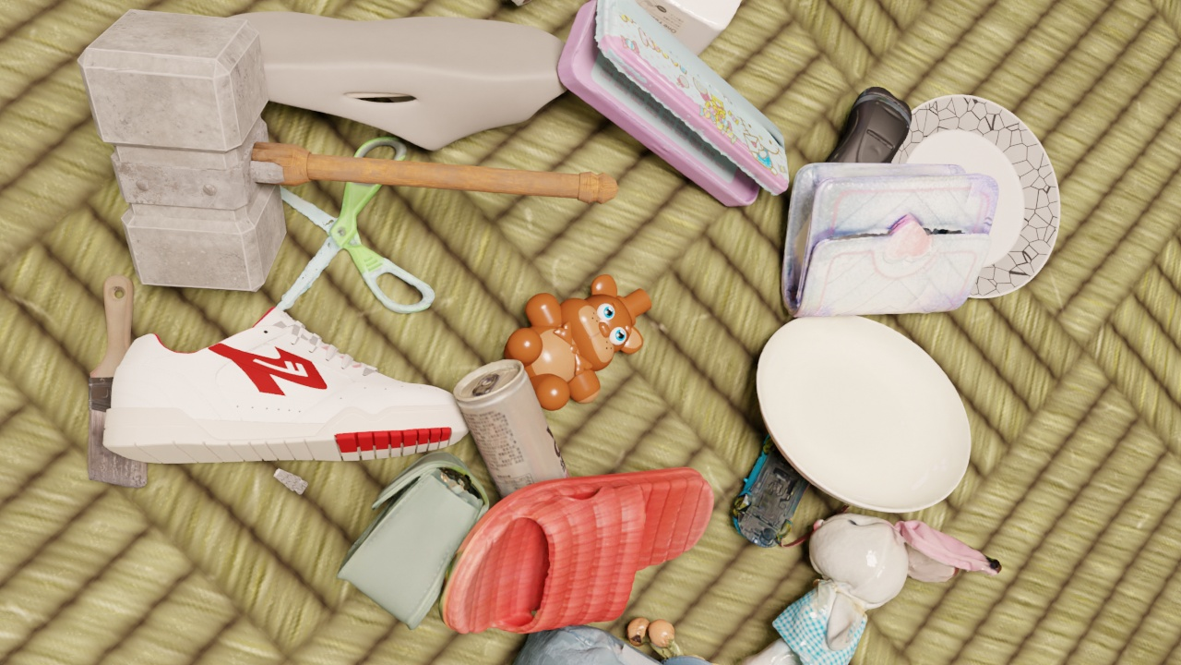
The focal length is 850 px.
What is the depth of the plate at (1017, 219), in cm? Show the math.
Edge pixels: (932, 99), (1034, 278)
Real size parallel to the image plane ≈ 18.9 cm
Size in the image = sqrt((1034 - 932)^2 + (278 - 99)^2) = 206 px
Distance from the camera = focal length * real size / size in the image = 850 * 18.9 / 206 = 78.0 cm
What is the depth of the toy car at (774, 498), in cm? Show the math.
Edge pixels: (788, 463), (748, 541)
Real size parallel to the image plane ≈ 7.2 cm
Size in the image = sqrt((788 - 748)^2 + (541 - 463)^2) = 88 px
Distance from the camera = focal length * real size / size in the image = 850 * 7.2 / 88 = 69.5 cm
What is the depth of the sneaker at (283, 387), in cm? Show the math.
Edge pixels: (104, 419), (461, 414)
Real size parallel to the image plane ≈ 25.2 cm
Size in the image = sqrt((461 - 104)^2 + (419 - 414)^2) = 357 px
Distance from the camera = focal length * real size / size in the image = 850 * 25.2 / 357 = 60.0 cm
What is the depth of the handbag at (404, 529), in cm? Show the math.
Edge pixels: (457, 457), (375, 602)
Real size parallel to the image plane ≈ 11.5 cm
Size in the image = sqrt((457 - 375)^2 + (602 - 457)^2) = 167 px
Distance from the camera = focal length * real size / size in the image = 850 * 11.5 / 167 = 58.5 cm
